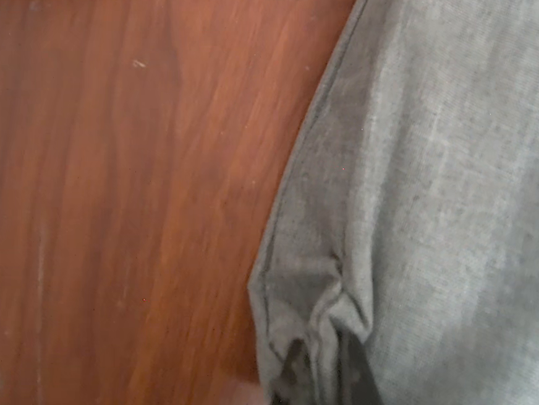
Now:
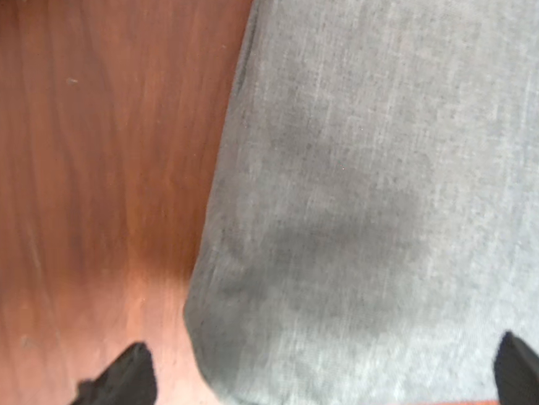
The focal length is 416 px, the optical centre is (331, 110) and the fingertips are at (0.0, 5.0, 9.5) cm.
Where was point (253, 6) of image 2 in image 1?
[344, 32]
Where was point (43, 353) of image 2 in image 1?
out of view
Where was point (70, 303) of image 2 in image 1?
[66, 339]
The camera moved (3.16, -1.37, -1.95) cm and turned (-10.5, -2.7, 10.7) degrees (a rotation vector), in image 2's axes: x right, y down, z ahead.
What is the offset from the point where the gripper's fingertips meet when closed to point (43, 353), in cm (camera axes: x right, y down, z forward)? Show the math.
Same point in image 1: out of view, so can't triangulate
Depth by eye ≈ 12.4 cm
Right of the camera ≈ -8.6 cm
Down from the camera ≈ 6.8 cm
From the fingertips = (right, down, depth) − fingertips = (-8.6, 6.8, 12.4) − (0.0, 5.0, 9.5) = (-8.6, 1.8, 2.9) cm
Between the fingers? no
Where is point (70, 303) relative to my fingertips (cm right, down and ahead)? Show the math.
Same point in image 1: (66, 339)
Lens distortion: small
Corrected for the turn = (66, 339) rotated by (10.5, 2.7, -10.7) degrees = (148, 281)
Parallax in x = 148 − 70 = 78 px
Pixels from centre = 148 − 331 = -183 px
Depth = (focal length × move right − pixels from centre × move ahead) / parallax = (416 × 3.16 − (-183) × (-1.95)) / 78 = (1314.56 − 356.85) / 78 = 957.71 / 78 = 12.3 cm
Right of the camera ≈ -7.8 cm
Down from the camera ≈ 5.3 cm
From the fingertips = (right, down, depth) − fingertips = (-7.8, 5.3, 12.3) − (0.0, 5.0, 9.5) = (-7.8, 0.3, 2.8) cm
Between the fingers? no
